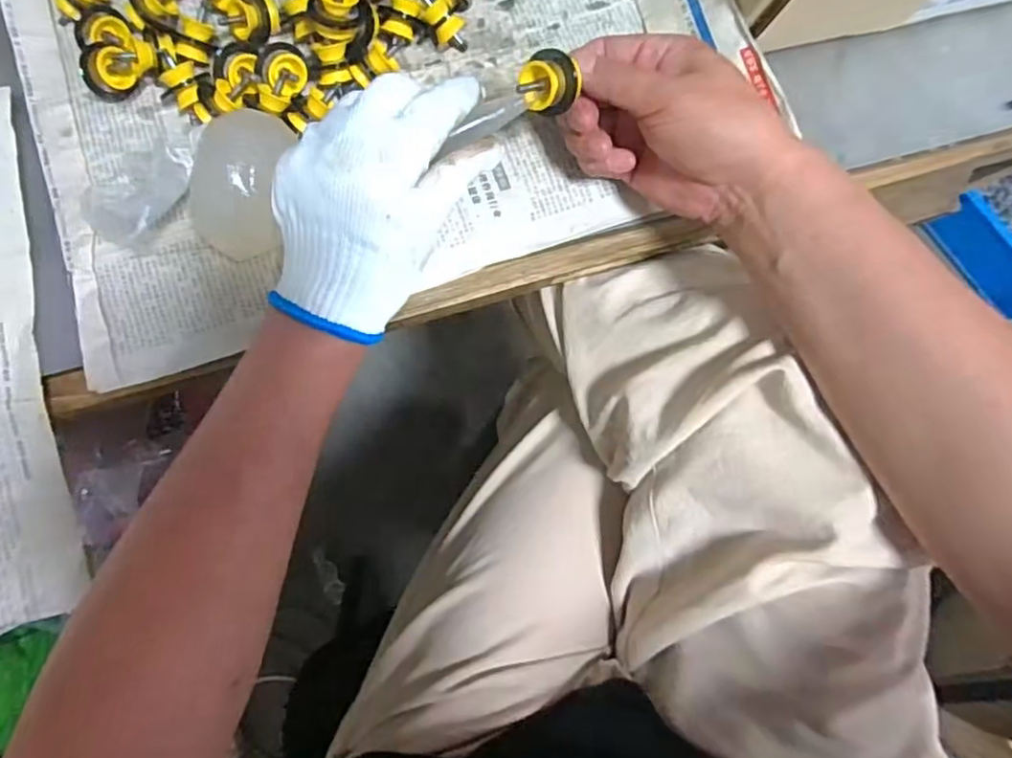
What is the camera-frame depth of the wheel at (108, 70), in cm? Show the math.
Edges: (80, 69), (145, 69)
Physical size across the view ≈ 4.0 cm
Size in pixels = 145 - 80 = 65 px
Focal length ≈ 630 px
Distance = focal length * physical size / size in pixels = 630 * 4.0 / 65 = 38.8 cm
